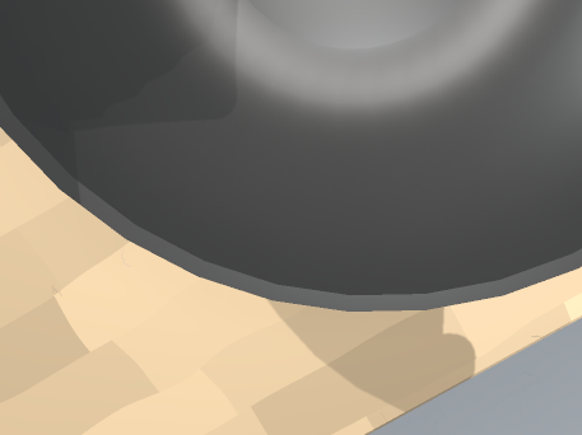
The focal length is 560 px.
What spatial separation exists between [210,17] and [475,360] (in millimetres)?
106

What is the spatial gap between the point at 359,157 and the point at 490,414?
0.376 meters

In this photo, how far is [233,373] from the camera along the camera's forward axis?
0.468 ft

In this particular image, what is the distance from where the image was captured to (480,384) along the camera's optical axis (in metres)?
0.469

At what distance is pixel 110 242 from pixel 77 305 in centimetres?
1.8

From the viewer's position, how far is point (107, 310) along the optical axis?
0.136 meters

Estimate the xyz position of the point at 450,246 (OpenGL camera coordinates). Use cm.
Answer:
(3.0, -0.5, -10.9)

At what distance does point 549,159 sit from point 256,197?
0.059 meters

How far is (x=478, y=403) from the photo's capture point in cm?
45.1

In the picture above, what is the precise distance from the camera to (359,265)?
10.7 cm

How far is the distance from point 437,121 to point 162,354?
3.38 inches

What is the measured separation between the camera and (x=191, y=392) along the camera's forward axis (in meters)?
0.143

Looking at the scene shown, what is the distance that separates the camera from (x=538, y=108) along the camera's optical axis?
4.73 inches

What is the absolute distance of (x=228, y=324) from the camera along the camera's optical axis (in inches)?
5.50

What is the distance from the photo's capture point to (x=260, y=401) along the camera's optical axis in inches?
5.71

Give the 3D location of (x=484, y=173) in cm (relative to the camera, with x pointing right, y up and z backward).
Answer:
(4.0, 0.9, -11.8)

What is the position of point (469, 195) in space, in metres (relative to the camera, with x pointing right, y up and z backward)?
(0.036, 0.005, -0.116)
